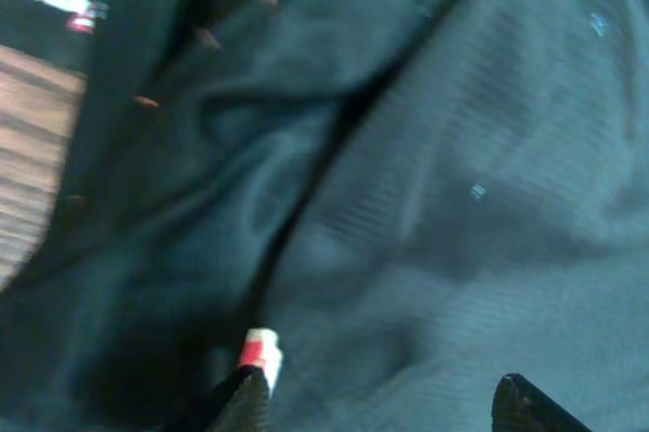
**Current distance from fingertips to the dark fabric at (441, 182)?**
56 millimetres

